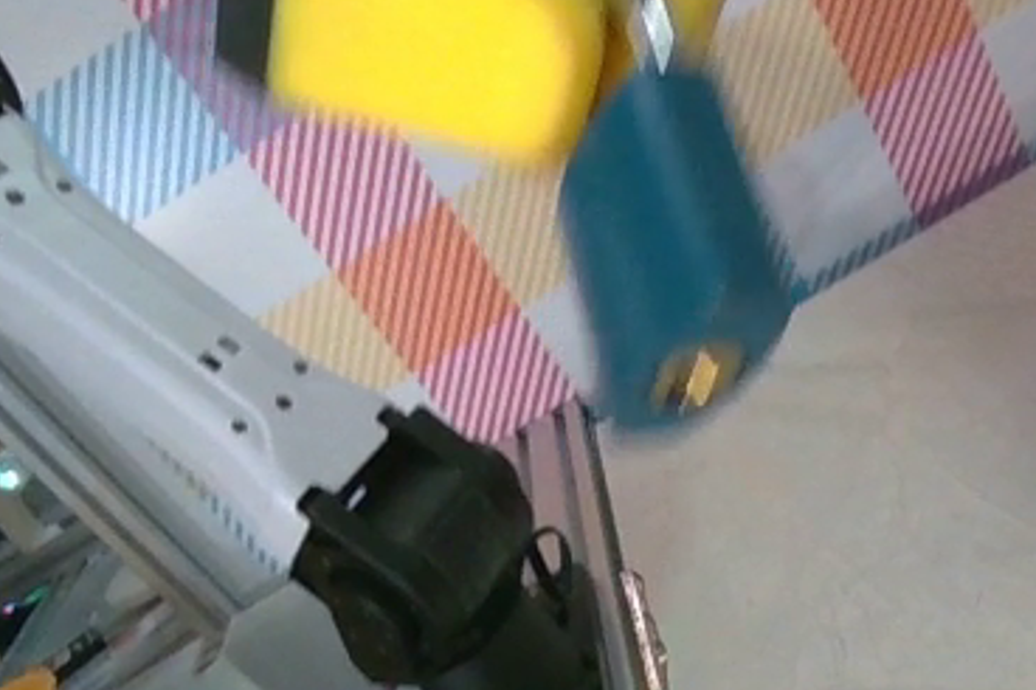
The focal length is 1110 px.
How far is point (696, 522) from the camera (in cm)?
56.8
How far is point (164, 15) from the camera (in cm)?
62.4
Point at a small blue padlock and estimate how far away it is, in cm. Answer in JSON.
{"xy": [665, 226], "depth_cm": 8.9}
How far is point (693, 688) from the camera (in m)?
0.468
